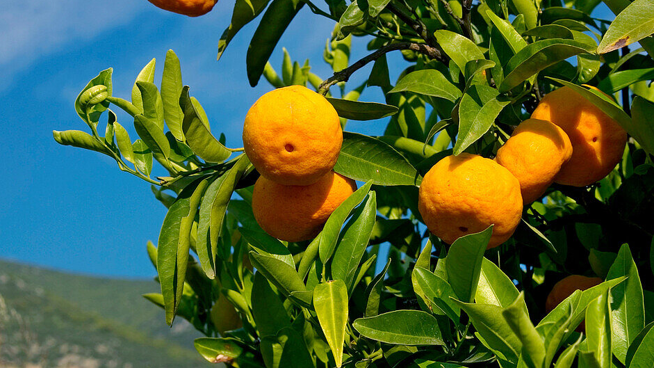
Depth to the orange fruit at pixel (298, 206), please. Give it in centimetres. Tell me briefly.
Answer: 67 cm.
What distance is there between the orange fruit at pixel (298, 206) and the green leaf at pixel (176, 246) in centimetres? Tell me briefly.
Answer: Close to 8 cm.
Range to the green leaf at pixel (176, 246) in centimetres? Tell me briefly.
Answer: It's 67 cm away.
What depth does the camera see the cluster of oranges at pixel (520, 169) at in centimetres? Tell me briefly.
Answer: I'd estimate 64 cm.
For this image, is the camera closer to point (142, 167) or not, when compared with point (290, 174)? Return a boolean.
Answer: false
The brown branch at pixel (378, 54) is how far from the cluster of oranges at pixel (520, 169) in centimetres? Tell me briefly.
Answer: Around 13 cm.
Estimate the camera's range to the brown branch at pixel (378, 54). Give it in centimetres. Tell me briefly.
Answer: The brown branch at pixel (378, 54) sits about 71 cm away.
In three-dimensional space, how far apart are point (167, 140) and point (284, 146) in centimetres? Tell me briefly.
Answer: Looks like 12 cm.
